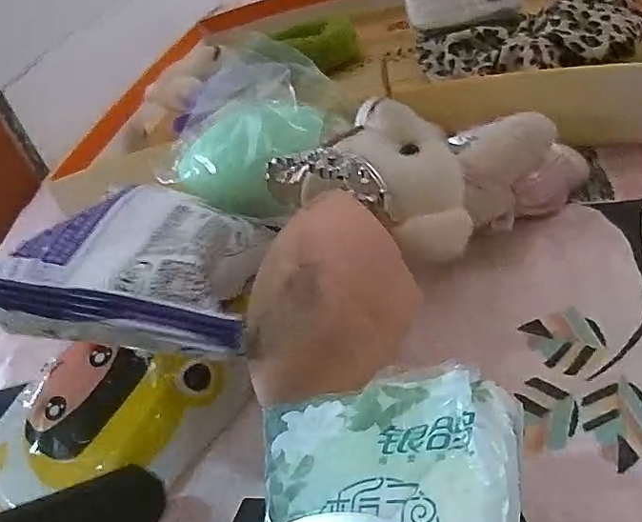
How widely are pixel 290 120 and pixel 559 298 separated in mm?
100

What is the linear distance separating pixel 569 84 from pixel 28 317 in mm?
181

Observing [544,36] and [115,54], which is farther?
[115,54]

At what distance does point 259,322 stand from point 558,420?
0.248 feet

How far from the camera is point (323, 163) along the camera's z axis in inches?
6.20

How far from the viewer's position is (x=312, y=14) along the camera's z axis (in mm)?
404

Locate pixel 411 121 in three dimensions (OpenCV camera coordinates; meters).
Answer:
(0.026, -0.043, 0.173)

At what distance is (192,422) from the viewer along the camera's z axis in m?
0.16

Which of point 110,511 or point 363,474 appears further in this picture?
point 110,511

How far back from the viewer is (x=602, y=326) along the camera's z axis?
0.482ft

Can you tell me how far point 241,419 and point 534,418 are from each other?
0.264 feet

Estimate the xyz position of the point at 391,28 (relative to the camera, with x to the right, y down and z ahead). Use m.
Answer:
(0.041, -0.152, 0.357)

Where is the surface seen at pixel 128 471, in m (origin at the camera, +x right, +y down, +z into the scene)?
(-0.051, 0.052, 0.138)

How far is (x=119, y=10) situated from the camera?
1.681 ft

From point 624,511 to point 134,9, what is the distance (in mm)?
590

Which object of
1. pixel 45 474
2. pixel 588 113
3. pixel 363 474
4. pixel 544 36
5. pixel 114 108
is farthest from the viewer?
pixel 114 108

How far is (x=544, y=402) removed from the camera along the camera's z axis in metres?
0.14

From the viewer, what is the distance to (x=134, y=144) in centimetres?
33.3

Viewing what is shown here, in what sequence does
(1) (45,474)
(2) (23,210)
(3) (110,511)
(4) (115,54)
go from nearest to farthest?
(3) (110,511), (1) (45,474), (2) (23,210), (4) (115,54)

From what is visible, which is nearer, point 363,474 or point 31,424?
point 363,474

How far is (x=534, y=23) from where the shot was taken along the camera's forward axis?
0.24 m

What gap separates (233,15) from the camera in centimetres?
41.5

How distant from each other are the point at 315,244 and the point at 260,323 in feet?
0.07
